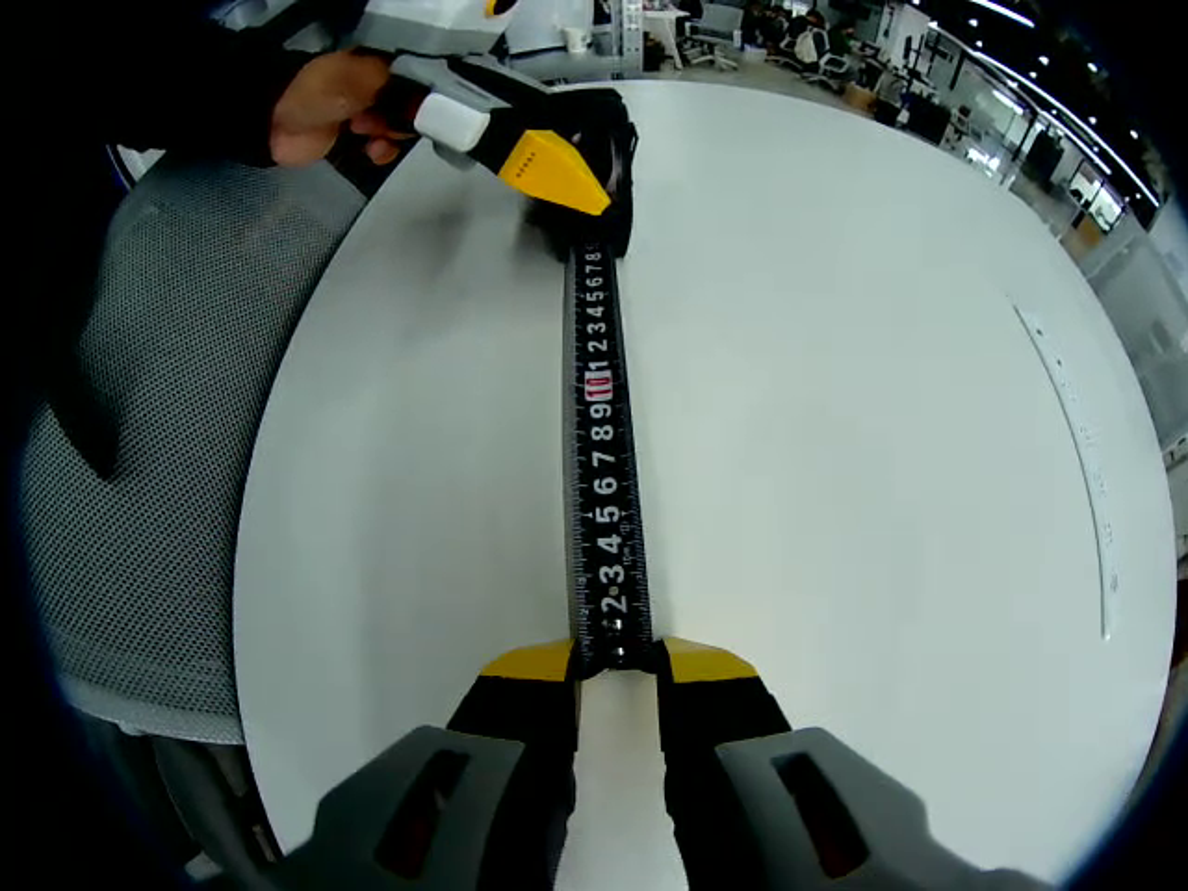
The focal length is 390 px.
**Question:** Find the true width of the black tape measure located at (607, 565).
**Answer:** 22 millimetres.

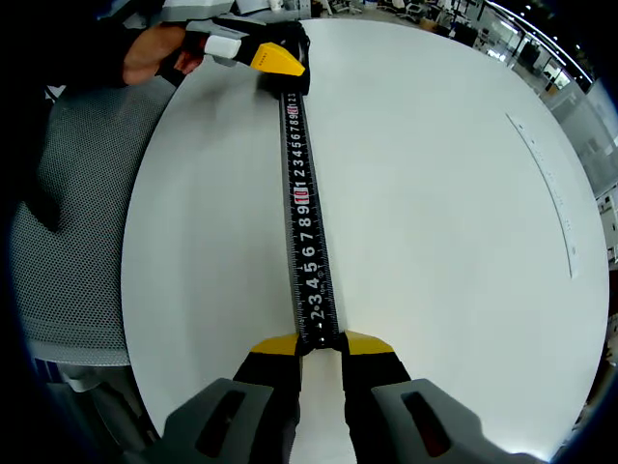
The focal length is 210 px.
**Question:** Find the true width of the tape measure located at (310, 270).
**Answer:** 22 millimetres.

